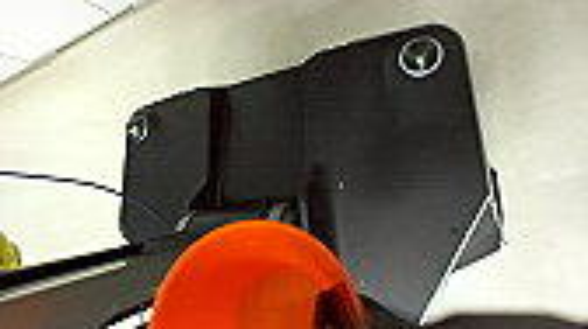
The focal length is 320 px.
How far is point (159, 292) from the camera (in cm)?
13.6
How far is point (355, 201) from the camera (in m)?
0.43
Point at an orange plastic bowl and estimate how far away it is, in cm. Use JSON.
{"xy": [246, 281], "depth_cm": 16.6}
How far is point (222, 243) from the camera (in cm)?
14.3
